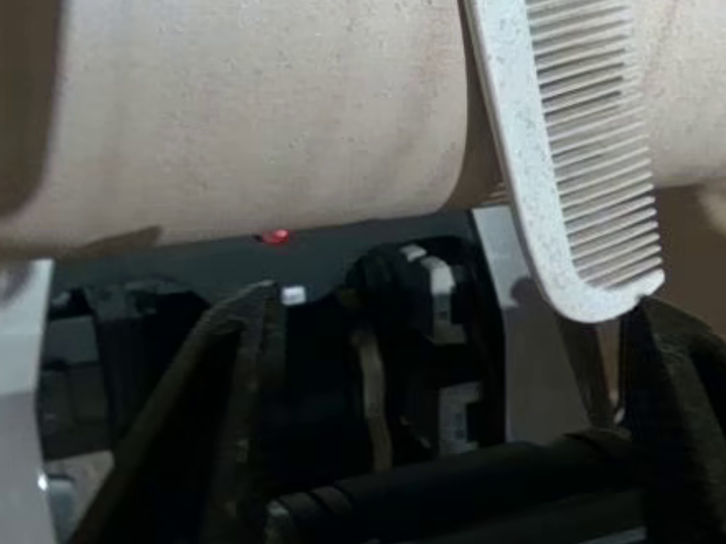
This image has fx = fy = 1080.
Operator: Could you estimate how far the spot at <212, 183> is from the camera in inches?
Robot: ~6.2 inches
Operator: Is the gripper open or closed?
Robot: The gripper is open, with its two dark fingers well apart.
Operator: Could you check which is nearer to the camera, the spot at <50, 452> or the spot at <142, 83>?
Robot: the spot at <142, 83>
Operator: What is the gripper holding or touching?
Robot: Nothing is clamped between its fingers, though the comb's end is right by the right finger and may be touching it.
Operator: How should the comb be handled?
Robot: Grip it gently by its solid spine so the thin teeth don't bend or snap.
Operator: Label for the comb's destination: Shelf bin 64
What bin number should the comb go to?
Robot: Bin 64
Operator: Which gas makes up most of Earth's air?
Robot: Nitrogen
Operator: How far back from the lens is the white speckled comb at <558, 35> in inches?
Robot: ~6.5 inches
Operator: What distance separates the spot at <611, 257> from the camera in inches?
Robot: ~6.8 inches
